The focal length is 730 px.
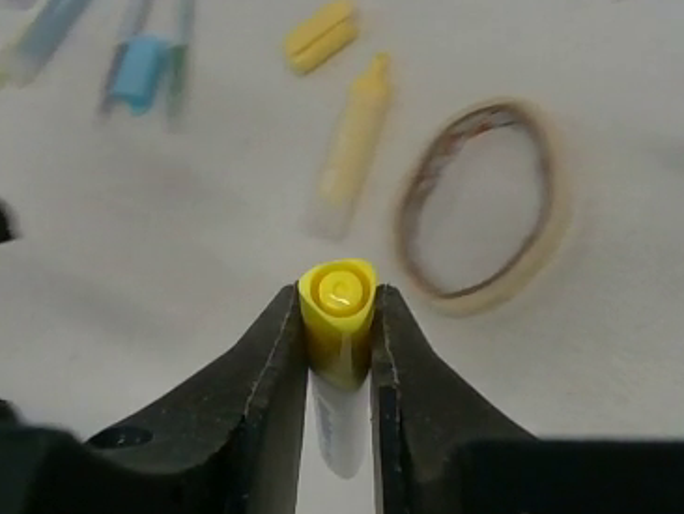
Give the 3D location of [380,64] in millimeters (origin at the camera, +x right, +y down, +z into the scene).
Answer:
(20, -101, 380)

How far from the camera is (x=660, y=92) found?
1.080 feet

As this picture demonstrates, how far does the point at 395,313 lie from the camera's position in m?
0.13

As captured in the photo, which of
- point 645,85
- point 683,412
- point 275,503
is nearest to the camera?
point 275,503

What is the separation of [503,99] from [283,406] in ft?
0.89

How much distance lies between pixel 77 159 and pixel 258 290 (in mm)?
159

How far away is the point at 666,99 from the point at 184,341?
267 millimetres

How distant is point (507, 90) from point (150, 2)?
0.799 feet

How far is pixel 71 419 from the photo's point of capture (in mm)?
403

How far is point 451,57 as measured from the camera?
14.75 inches

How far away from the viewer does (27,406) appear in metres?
0.42

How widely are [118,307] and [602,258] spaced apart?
0.844 ft

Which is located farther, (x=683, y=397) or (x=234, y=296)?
(x=234, y=296)

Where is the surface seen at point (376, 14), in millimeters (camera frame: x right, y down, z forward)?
(19, -135, 399)

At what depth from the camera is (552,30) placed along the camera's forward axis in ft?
1.17

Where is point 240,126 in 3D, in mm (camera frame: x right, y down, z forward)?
(-57, -74, 413)

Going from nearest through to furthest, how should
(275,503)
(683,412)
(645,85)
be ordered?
(275,503) < (683,412) < (645,85)

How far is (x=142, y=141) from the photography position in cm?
43.7

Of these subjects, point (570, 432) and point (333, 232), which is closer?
point (570, 432)

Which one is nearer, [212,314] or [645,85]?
[645,85]

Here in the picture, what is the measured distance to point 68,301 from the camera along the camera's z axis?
0.43 metres

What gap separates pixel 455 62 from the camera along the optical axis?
0.37 m

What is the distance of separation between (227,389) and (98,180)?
37.8cm
